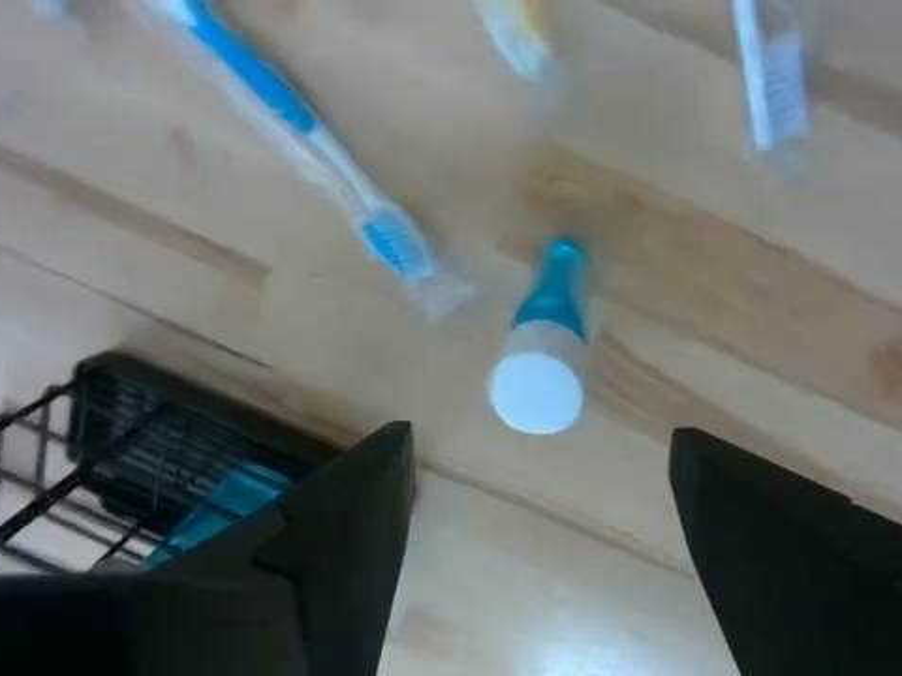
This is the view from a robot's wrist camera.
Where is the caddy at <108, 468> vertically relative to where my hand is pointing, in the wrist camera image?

In the eye-in-hand camera, the up/down gap between the gripper's aim and the caddy at <108, 468> is 9.3 centimeters down.

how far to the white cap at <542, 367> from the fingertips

The separation between the fingertips and the white cap at <542, 367> measures 3.1 centimeters.

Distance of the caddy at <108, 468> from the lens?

The estimated depth of the caddy at <108, 468> from the camera is 27.7 centimeters.

